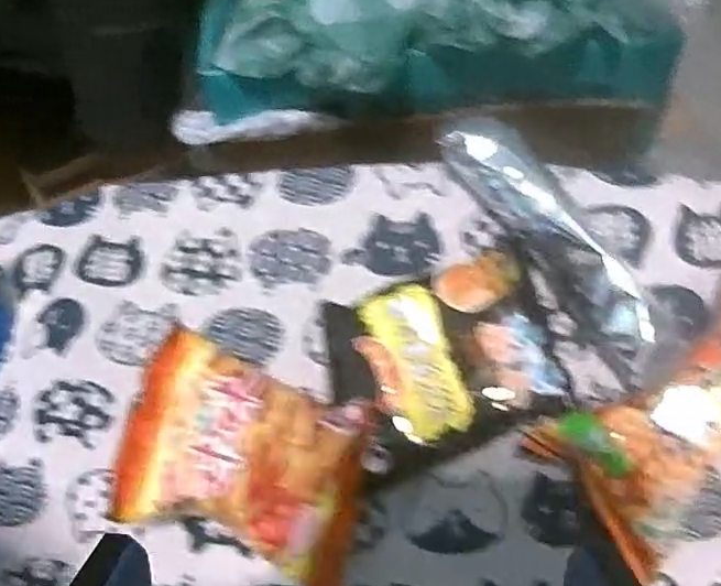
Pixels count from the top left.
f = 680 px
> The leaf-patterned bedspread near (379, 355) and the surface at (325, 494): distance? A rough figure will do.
leaf-patterned bedspread not visible
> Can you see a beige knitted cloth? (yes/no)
no
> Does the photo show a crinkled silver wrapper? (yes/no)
yes
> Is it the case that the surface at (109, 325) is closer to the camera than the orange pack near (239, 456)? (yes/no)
no
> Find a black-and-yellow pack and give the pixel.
(443, 357)
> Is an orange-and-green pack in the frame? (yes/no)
yes
